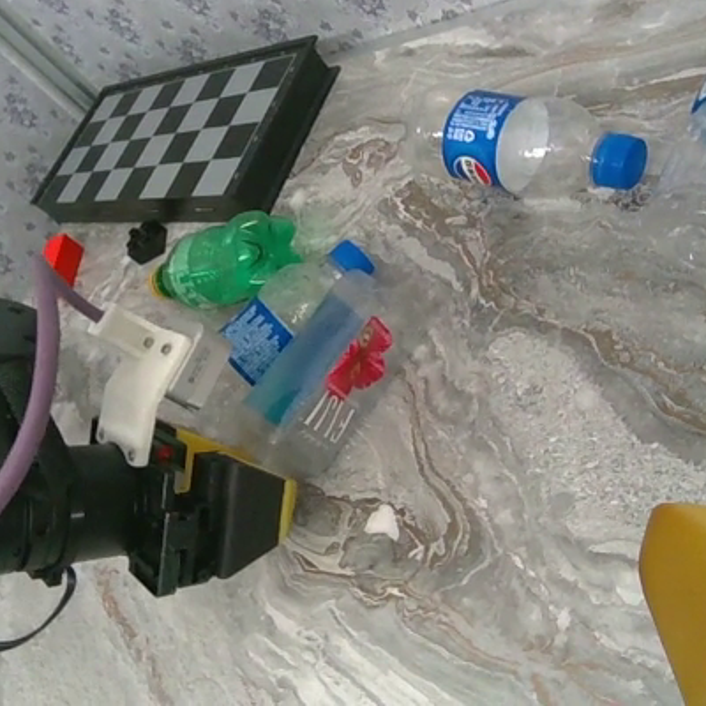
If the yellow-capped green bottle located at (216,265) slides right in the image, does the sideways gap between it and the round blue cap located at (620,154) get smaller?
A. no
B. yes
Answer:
B. yes
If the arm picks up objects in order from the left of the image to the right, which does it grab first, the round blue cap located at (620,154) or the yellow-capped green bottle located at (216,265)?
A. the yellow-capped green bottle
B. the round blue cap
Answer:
A. the yellow-capped green bottle
